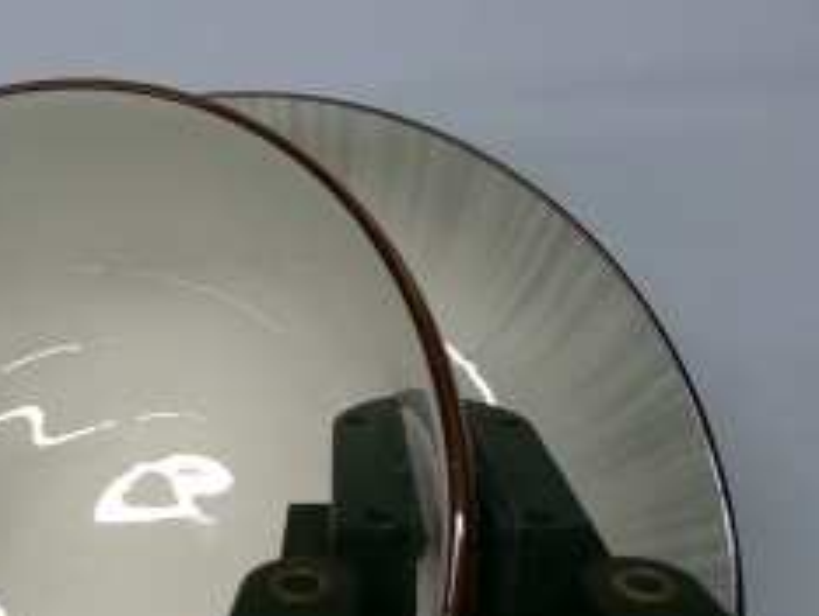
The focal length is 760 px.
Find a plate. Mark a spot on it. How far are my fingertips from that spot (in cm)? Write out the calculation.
Where the fingertips would meet: at (419, 460), depth ≈ 11.2 cm
Plate: at (596, 348), depth ≈ 12.8 cm
Ahead = object depth − fingertip depth = 12.8 − 11.2 = 1.6 cm
Right of the fingertips ≈ 3.1 cm
Down from the fingertips ≈ -1.8 cm
Distance = √(ahead² + right² + down²) = √(1.6² + 3.1² + (-1.8)²) = 3.9 cm
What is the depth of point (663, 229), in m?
0.15
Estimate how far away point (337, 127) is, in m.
0.15
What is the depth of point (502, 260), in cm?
13.9
